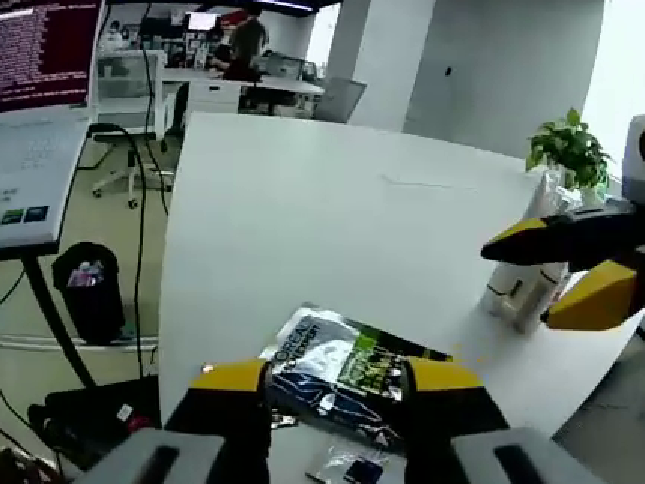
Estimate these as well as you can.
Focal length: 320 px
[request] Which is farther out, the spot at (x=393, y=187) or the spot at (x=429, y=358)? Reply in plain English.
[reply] Of the spot at (x=393, y=187) and the spot at (x=429, y=358), the one sitting further away is the spot at (x=393, y=187).
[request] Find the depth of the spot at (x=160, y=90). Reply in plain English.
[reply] The spot at (x=160, y=90) is at a depth of 151.7 centimetres.
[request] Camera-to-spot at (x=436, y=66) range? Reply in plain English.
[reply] The spot at (x=436, y=66) lies at roughly 345.9 centimetres from the camera.
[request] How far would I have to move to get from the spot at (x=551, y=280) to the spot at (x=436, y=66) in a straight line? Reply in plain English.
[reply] The distance from the spot at (x=551, y=280) to the spot at (x=436, y=66) is 410.4 centimetres.
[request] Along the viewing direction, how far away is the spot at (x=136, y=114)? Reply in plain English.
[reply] Looking through the camera, the spot at (x=136, y=114) is about 151.0 centimetres away.
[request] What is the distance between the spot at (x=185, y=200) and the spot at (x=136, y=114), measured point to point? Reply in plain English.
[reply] The Euclidean distance from the spot at (x=185, y=200) to the spot at (x=136, y=114) measures 152.6 centimetres.
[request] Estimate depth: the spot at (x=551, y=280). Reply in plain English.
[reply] Looking through the camera, the spot at (x=551, y=280) is about 27.9 centimetres away.
